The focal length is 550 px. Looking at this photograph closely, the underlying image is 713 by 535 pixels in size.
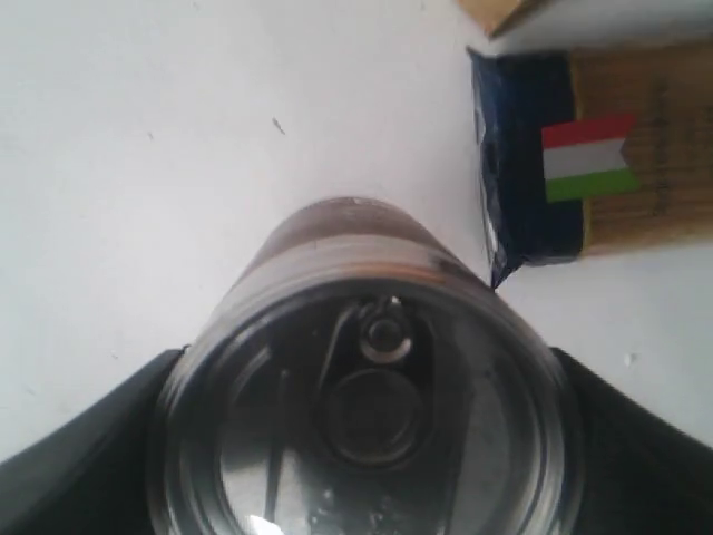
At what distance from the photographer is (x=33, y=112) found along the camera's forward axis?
0.248 metres

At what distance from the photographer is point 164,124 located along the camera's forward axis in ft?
0.816

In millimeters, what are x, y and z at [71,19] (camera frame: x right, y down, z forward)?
(-124, -97, 242)

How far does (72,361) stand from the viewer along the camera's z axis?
0.264 meters

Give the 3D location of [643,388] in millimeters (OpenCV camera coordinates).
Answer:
(137, 69, 264)

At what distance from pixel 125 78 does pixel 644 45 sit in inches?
8.67

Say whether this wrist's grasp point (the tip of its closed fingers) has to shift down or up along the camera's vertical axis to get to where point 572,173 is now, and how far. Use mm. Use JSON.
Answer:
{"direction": "up", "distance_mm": 60}

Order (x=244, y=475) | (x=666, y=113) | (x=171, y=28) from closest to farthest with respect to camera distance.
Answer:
(x=244, y=475)
(x=666, y=113)
(x=171, y=28)

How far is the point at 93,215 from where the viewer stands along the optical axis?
25.5 cm

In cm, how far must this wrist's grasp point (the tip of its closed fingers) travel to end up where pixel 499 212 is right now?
13.3

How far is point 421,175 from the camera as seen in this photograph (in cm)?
25.1

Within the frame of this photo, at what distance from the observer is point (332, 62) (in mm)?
245

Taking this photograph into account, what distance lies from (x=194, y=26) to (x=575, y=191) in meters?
0.177

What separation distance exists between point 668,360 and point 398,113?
17.3 centimetres

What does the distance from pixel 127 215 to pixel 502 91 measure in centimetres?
17.5

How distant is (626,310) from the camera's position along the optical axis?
259 mm

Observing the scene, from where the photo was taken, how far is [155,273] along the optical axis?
259 mm

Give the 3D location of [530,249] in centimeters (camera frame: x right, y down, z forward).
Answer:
(7.4, 0.3, 23.2)

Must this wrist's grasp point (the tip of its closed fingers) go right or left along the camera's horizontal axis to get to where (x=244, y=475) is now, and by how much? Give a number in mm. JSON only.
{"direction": "left", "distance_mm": 20}

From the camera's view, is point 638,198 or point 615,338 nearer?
point 638,198

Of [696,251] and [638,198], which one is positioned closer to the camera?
[638,198]

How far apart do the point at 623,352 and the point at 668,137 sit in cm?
10.3

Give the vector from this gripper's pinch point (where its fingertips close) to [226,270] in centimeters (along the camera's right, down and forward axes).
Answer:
(-6.2, -1.9, 13.9)

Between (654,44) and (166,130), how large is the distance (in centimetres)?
21.0

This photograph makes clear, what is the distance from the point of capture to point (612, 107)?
8.63 inches

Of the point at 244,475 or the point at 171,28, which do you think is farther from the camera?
the point at 171,28

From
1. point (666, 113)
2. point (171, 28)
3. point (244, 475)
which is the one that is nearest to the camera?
point (244, 475)
